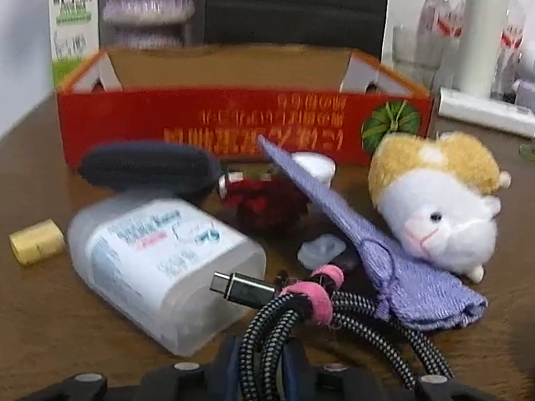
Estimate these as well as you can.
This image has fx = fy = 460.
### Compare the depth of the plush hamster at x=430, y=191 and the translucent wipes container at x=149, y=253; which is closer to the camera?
translucent wipes container

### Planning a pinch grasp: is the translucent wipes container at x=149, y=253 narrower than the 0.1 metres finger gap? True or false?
True

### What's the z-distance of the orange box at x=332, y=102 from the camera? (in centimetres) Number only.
37.0

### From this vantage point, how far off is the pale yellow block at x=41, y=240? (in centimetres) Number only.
26.0

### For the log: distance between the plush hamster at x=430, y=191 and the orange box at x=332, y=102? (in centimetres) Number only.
14.2

